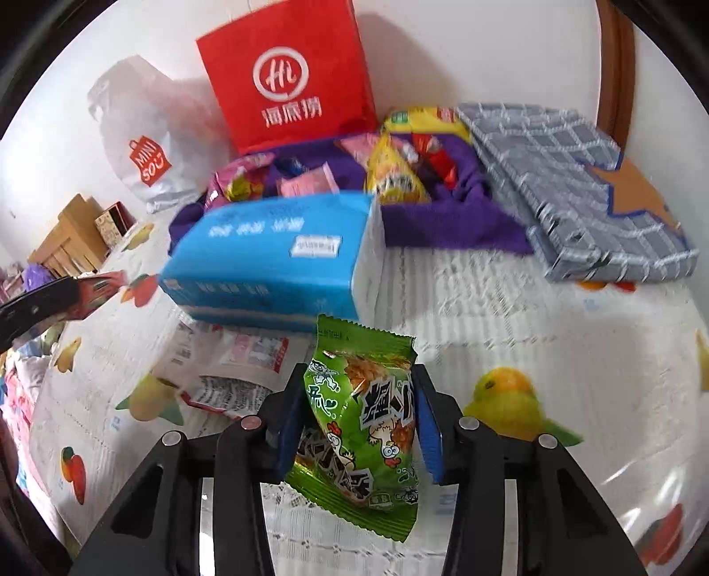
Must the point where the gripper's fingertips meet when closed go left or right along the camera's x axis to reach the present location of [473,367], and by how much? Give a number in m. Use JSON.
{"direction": "right", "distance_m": 0.064}

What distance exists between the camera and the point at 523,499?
0.05 m

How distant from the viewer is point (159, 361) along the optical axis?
170 millimetres

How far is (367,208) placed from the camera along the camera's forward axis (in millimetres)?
162

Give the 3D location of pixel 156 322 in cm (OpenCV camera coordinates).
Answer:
(-20.2, 2.1, 21.4)

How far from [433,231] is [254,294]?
0.454ft

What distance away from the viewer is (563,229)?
15.3 centimetres

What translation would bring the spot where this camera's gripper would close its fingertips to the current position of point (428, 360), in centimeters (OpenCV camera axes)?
(3.8, -0.2, 2.6)

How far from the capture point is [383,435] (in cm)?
8.8

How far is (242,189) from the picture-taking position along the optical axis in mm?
251

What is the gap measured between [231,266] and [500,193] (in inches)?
10.53

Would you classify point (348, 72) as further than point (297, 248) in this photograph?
Yes

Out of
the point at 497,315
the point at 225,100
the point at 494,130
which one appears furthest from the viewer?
the point at 225,100

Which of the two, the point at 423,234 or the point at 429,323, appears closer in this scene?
the point at 429,323

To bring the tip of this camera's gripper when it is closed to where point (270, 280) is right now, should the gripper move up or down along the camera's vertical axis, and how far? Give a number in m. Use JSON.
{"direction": "up", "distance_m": 0.047}

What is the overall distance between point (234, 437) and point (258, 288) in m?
0.09

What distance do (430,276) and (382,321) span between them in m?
0.05

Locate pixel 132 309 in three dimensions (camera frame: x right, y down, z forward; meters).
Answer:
(-0.266, 0.010, 0.235)

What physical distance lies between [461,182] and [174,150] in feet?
1.42

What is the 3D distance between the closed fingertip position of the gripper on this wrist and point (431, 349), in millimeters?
51

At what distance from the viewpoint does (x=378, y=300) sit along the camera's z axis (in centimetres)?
19.0

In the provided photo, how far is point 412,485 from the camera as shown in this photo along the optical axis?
8.8 cm

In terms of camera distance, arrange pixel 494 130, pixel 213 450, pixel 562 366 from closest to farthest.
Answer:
pixel 213 450
pixel 562 366
pixel 494 130

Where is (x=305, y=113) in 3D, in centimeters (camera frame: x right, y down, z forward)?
(-7.9, -27.0, 31.9)

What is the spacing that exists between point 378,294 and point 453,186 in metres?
0.15

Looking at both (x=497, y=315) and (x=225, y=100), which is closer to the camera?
(x=497, y=315)

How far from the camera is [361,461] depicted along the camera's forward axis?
3.36 inches
